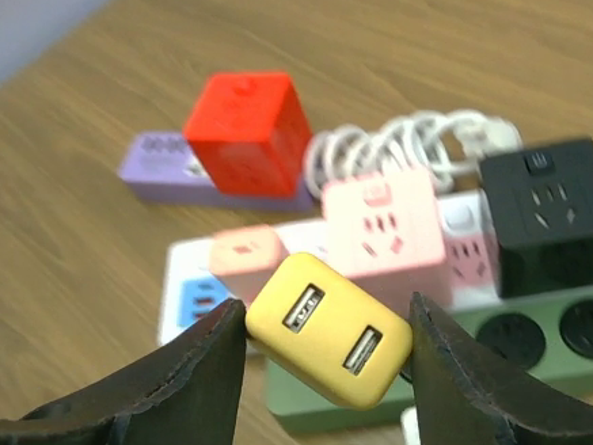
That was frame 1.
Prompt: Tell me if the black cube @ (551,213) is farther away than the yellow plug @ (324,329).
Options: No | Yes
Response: Yes

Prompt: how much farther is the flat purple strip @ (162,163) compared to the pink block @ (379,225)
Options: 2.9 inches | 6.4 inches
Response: 6.4 inches

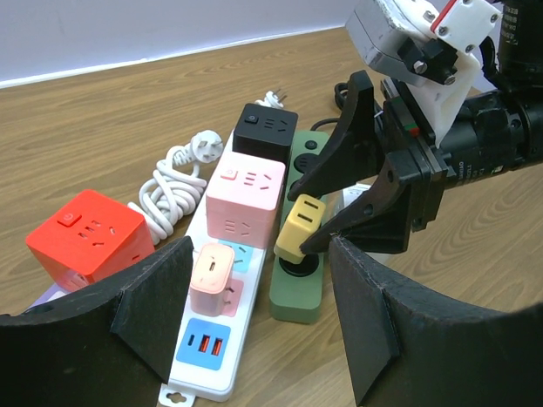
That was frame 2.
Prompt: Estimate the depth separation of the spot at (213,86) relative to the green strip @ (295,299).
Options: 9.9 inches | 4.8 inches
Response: 9.9 inches

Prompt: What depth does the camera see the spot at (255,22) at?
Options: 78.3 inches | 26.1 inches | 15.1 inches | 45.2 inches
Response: 26.1 inches

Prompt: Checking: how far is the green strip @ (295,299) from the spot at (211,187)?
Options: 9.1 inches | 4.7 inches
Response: 4.7 inches

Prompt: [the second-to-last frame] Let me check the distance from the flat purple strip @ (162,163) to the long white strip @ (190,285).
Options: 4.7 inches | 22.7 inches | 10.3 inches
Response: 4.7 inches

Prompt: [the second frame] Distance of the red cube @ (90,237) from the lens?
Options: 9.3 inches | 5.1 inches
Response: 9.3 inches

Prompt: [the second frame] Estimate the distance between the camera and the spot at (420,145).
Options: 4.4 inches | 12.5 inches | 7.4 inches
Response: 7.4 inches

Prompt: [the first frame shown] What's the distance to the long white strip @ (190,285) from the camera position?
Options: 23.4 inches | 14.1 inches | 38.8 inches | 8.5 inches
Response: 14.1 inches

